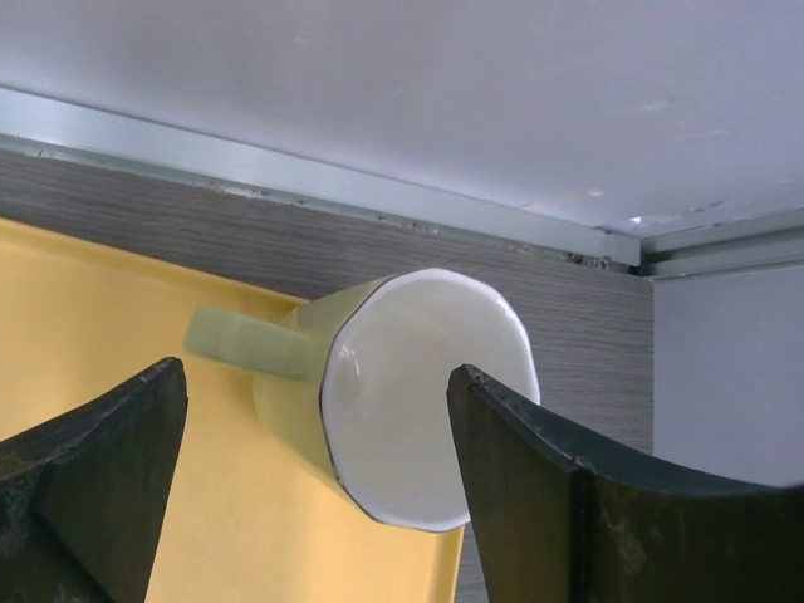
**The pale yellow cup at pixel [405, 401] is to the right of the end effector, true? Yes or no?**
Yes.

